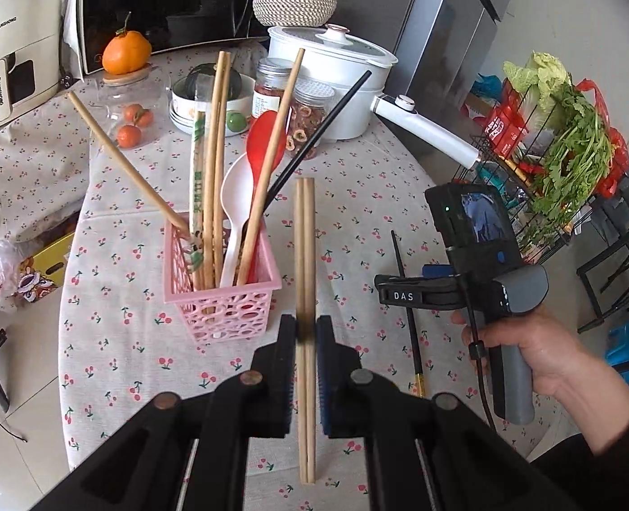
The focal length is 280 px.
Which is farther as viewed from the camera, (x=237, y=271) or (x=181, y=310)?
(x=237, y=271)

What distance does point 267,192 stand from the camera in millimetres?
189

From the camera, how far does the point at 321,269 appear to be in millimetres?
313

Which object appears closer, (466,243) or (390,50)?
(466,243)

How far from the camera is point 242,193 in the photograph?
0.193 meters

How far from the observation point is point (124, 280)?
244 mm

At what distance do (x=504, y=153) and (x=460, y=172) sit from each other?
17.7 centimetres

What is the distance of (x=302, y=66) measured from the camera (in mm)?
346

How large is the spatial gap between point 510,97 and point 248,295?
0.569m

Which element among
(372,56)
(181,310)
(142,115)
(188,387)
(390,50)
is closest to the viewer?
(181,310)

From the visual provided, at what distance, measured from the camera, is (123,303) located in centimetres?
23.0

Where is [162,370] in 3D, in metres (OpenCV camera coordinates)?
(-0.136, 0.104, 0.206)

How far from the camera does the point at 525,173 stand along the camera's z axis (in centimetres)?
40.4

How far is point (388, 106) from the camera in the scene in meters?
0.412

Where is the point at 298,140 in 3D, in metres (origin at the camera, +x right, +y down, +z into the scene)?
(-0.023, -0.176, 0.396)

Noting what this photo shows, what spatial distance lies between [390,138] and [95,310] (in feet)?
1.949

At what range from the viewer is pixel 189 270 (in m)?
0.218

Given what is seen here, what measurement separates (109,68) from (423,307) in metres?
0.503

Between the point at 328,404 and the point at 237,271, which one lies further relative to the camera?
the point at 237,271

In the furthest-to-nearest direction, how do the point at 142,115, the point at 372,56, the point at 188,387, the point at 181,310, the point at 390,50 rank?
1. the point at 390,50
2. the point at 142,115
3. the point at 372,56
4. the point at 188,387
5. the point at 181,310

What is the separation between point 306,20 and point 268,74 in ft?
0.662

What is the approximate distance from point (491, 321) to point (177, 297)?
0.214 metres

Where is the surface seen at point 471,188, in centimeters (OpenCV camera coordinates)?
(13.3, -5.6, 20.2)
